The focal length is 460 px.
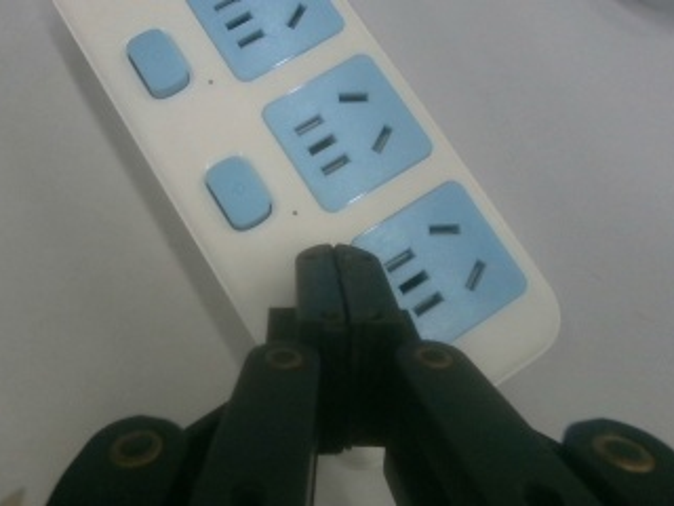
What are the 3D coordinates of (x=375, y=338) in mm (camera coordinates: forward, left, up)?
(77, -6, -14)

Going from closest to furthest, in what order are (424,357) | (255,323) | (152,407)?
(424,357)
(255,323)
(152,407)

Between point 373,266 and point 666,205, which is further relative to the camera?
point 666,205

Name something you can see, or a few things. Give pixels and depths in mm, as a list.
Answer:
- blue switch (236, 192): 112 mm

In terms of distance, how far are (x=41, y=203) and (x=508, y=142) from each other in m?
0.152

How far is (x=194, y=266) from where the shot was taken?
137 millimetres

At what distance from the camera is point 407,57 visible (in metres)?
0.158

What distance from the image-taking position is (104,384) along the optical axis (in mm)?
128

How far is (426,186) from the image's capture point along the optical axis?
121mm

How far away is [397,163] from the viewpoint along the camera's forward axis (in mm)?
120

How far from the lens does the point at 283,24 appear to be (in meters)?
0.122

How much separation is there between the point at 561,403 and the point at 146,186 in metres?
0.145

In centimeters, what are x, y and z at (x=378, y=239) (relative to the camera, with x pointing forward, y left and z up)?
(11.6, -1.0, 0.3)

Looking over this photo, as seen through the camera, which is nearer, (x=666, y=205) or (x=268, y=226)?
(x=268, y=226)

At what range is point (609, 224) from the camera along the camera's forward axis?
0.520 ft

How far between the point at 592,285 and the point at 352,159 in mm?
92

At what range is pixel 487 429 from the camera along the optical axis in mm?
59

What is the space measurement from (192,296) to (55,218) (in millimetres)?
49
